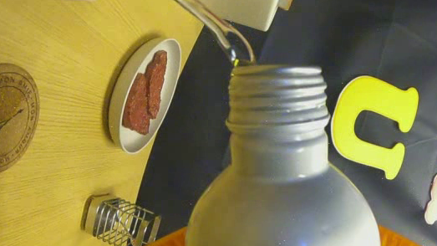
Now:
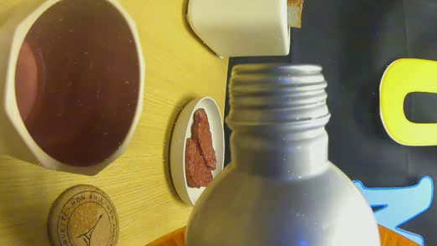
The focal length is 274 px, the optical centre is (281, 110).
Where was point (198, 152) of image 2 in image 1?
[144, 92]
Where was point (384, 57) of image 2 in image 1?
[353, 69]
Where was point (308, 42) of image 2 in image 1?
[289, 29]
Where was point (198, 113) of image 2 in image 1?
[158, 54]
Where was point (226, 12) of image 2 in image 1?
out of view
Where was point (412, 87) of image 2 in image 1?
[369, 106]
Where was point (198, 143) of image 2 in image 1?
[148, 83]
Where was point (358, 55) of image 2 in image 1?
[330, 60]
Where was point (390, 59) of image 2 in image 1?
[358, 73]
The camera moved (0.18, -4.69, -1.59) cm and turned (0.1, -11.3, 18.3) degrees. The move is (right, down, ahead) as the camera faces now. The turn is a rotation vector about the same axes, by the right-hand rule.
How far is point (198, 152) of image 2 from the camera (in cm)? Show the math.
Match in image 1: (144, 92)
Lens distortion: too large to triangulate
Depth ≈ 39.7 cm
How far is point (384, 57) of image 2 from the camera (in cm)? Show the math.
Match in image 1: (353, 69)
Lens distortion: too large to triangulate
Depth ≈ 79.0 cm
